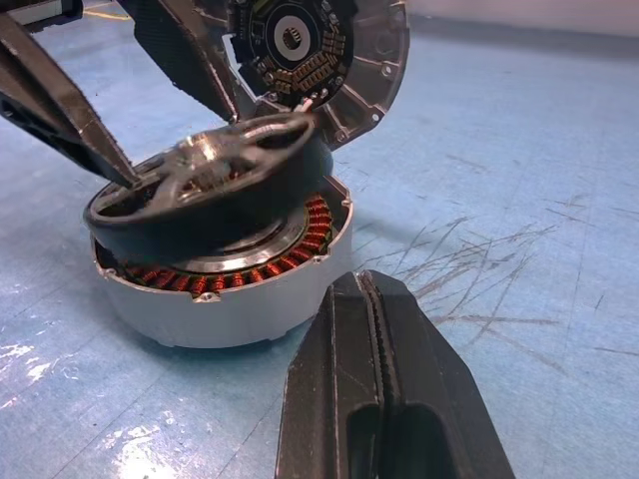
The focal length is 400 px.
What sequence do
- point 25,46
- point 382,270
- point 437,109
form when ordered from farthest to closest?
point 437,109 > point 382,270 > point 25,46

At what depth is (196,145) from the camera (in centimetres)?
12.5

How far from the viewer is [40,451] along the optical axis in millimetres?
112

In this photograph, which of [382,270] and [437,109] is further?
[437,109]

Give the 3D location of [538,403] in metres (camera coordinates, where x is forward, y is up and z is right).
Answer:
(0.120, -0.050, 0.068)

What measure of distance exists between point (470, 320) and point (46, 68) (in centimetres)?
15.3

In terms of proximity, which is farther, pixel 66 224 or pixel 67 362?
pixel 66 224

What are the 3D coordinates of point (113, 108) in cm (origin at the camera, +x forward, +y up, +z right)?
(32.5, 10.9, -16.6)

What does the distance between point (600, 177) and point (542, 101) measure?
0.414 feet

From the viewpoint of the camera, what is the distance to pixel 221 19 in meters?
0.154

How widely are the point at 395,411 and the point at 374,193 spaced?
0.162 m

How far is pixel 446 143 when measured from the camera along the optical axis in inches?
10.24

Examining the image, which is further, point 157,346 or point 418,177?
point 418,177

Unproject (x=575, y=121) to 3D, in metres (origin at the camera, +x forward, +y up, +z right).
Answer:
(0.286, 0.087, 0.191)

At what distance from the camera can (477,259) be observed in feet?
0.559

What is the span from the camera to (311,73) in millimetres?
157

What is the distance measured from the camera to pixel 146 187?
12.0cm

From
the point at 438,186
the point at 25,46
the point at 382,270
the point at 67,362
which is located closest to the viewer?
the point at 25,46

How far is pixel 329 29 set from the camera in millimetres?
145

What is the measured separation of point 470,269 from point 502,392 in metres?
0.056

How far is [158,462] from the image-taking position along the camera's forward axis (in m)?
0.110

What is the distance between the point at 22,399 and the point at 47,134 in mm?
84

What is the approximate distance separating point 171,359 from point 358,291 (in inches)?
3.27
